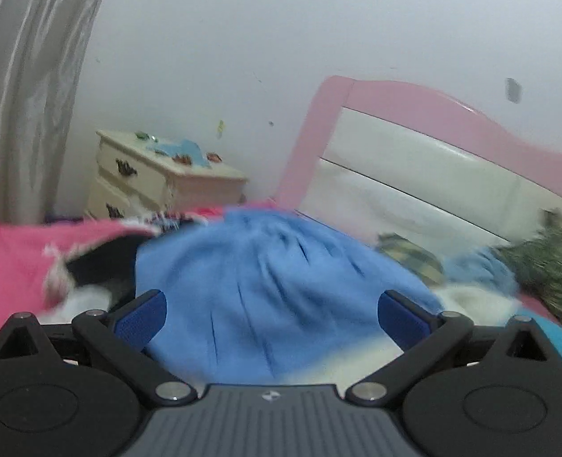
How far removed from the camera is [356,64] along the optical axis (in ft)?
3.475

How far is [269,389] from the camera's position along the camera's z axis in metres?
0.059

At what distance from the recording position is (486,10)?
83.1 cm

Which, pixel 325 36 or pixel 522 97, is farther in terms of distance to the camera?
pixel 325 36

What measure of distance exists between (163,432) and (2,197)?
144.8 centimetres

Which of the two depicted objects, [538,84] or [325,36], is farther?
[325,36]

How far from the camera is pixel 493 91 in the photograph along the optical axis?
0.850 m

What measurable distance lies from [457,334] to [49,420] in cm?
9.7

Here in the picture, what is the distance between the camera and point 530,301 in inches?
23.45

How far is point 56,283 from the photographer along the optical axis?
1.003 ft

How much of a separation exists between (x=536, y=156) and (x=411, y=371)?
1.044 metres

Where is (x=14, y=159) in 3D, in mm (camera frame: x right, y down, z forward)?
(-1059, -281, 987)

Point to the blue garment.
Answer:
[265, 287]

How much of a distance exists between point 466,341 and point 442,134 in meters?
0.960

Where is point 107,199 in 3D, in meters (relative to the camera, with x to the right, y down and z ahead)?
(-0.588, -0.099, 1.014)

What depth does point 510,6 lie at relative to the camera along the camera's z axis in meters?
0.783

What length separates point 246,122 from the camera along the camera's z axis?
1.239 m
